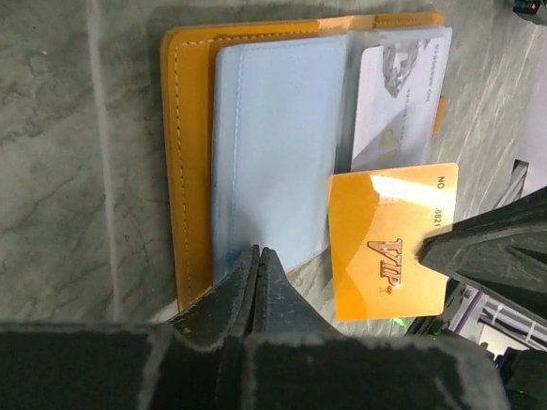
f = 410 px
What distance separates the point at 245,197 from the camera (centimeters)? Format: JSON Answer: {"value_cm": 13.5}
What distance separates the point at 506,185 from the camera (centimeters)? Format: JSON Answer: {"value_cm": 48.7}
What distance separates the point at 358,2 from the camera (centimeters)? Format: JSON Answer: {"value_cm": 15.6}
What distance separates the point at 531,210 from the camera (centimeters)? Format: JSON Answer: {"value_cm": 17.0}
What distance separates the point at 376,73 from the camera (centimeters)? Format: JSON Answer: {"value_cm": 15.7}
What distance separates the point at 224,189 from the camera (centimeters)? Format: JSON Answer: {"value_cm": 12.6}
